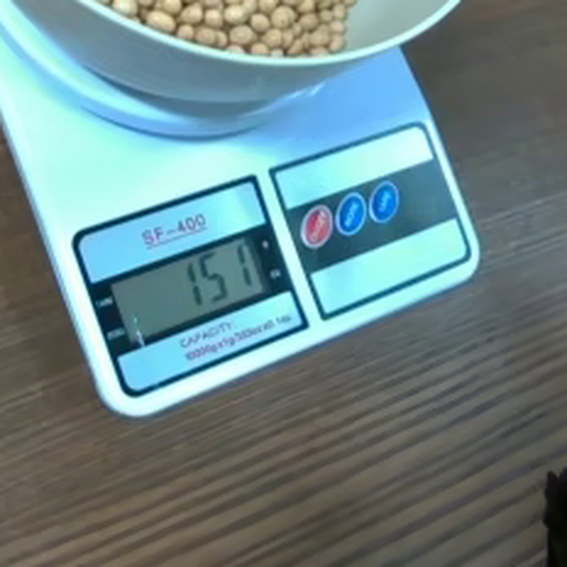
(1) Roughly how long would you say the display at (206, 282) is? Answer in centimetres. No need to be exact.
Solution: Somewhere around 5 centimetres.
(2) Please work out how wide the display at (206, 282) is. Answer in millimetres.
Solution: About 20 millimetres.
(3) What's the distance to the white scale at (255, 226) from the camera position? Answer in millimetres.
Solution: I'd estimate 271 millimetres.
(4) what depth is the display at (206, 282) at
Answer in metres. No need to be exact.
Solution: Roughly 0.26 metres.
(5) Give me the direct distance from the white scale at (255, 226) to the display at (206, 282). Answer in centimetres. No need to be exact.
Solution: 3 centimetres
